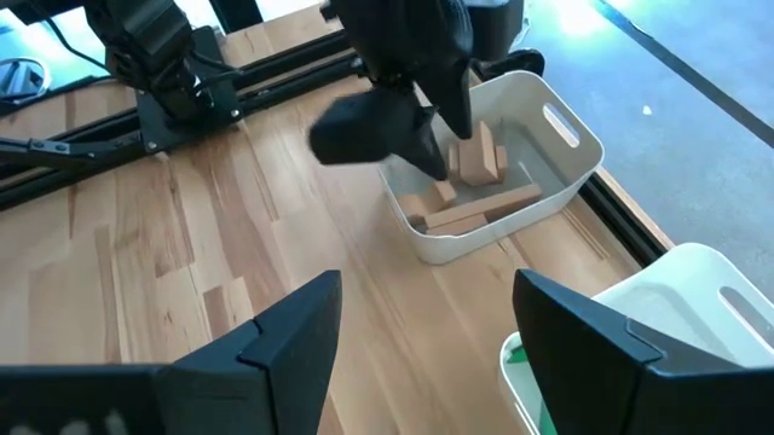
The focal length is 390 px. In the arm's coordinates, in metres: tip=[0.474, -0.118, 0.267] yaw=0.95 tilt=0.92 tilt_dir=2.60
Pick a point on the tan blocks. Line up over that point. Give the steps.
Tan blocks: pixel (475, 162)
Going straight down, the gripper lands at: (439, 405)
Offset right in the image: about 0.050 m
Offset up in the image: about 0.221 m
Image right, in the arm's axes = (cos(yaw), sin(yaw)) = (cos(0.95), sin(0.95)) = (0.582, 0.813)
Image up, in the arm's axes = (-sin(yaw), cos(yaw)) = (-0.813, 0.582)
Move = offset right * image right + offset up * image up = 0.050 * (0.582, 0.813) + 0.221 * (-0.813, 0.582) = (-0.151, 0.169) m
Goal = tip + move = (0.474, -0.118) + (-0.151, 0.169) = (0.323, 0.051) m
Distance to move = sqrt((-0.151)^2 + 0.169^2) = 0.227 m
Lined up to begin with (within 0.02 m)? 0.227 >= 0.02, so no
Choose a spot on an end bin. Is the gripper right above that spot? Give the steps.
End bin: pixel (570, 143)
Going straight down, the gripper lands at: (439, 405)
Offset right in the image: about 0.144 m
Offset up in the image: about 0.232 m
Image right, in the arm's axes = (cos(yaw), sin(yaw)) = (cos(0.95), sin(0.95)) = (0.582, 0.813)
Image up, in the arm's axes = (-sin(yaw), cos(yaw)) = (-0.813, 0.582)
Move = offset right * image right + offset up * image up = 0.144 * (0.582, 0.813) + 0.232 * (-0.813, 0.582) = (-0.105, 0.252) m
Goal = tip + move = (0.474, -0.118) + (-0.105, 0.252) = (0.369, 0.134) m
Distance to move = sqrt((-0.105)^2 + 0.252^2) = 0.273 m
Lined up (within 0.02 m)? 0.273 >= 0.02, so no
